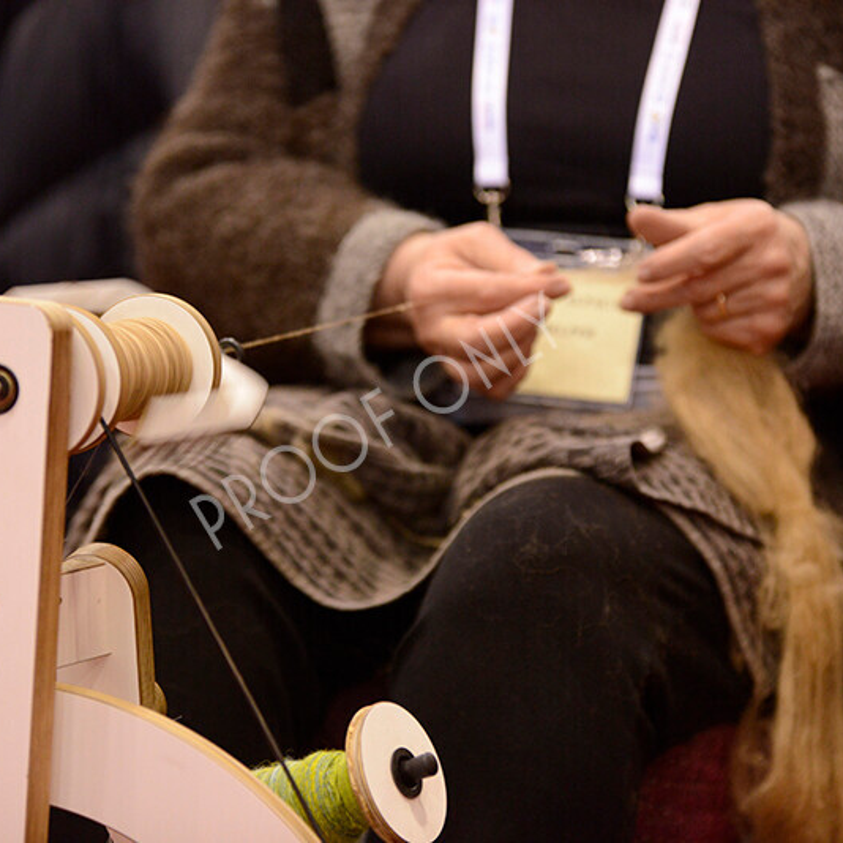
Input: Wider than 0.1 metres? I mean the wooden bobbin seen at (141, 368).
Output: No
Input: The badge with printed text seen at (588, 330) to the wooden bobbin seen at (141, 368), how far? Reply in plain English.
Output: Straight-line distance, the badge with printed text seen at (588, 330) to the wooden bobbin seen at (141, 368): 0.443 metres.
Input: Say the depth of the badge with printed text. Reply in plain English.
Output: The estimated depth of the badge with printed text from the camera is 1.185 metres.
